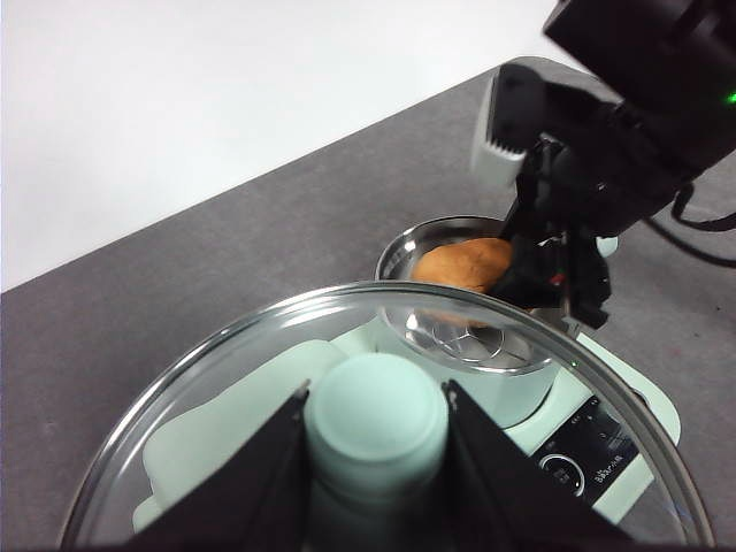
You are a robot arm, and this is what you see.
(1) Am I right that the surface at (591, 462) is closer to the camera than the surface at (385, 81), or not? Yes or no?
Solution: yes
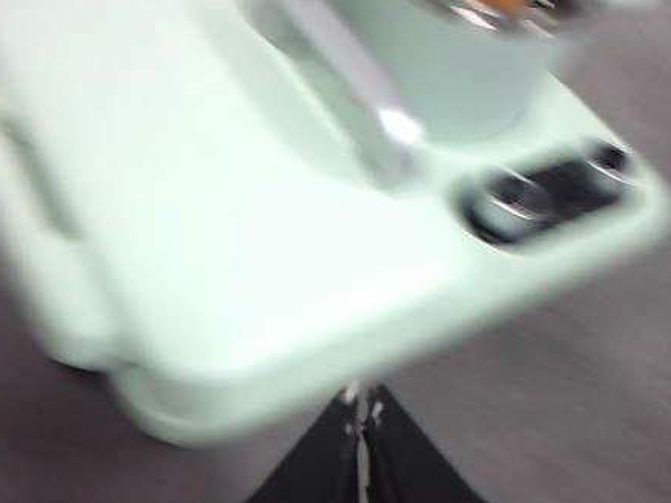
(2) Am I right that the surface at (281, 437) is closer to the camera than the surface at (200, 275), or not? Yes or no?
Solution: no
